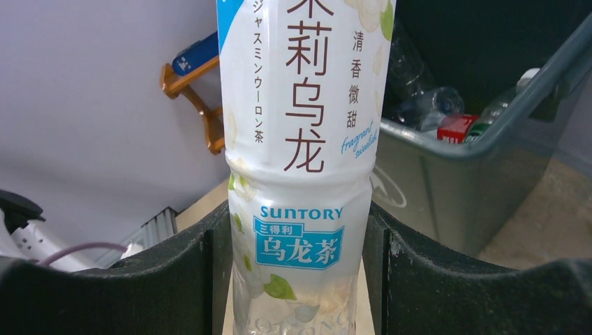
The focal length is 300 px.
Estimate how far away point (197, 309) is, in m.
0.084
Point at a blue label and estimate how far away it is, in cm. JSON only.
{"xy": [290, 247], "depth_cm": 10.3}
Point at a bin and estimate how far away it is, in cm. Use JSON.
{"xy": [453, 188], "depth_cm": 24.3}
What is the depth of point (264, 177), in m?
0.094
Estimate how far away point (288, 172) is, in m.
0.094
